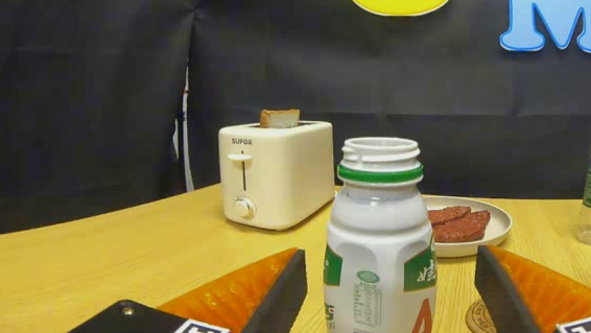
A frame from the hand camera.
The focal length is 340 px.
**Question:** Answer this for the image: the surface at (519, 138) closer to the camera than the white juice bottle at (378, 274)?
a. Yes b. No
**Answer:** b.

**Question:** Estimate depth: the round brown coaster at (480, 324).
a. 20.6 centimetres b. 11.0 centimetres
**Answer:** a.

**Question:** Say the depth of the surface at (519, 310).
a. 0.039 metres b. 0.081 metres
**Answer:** b.

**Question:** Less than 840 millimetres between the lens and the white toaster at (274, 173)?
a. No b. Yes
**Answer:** b.

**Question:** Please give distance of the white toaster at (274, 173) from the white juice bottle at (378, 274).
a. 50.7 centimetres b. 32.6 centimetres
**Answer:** b.

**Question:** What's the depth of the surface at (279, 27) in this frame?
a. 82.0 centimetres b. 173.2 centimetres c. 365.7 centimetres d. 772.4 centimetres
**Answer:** a.

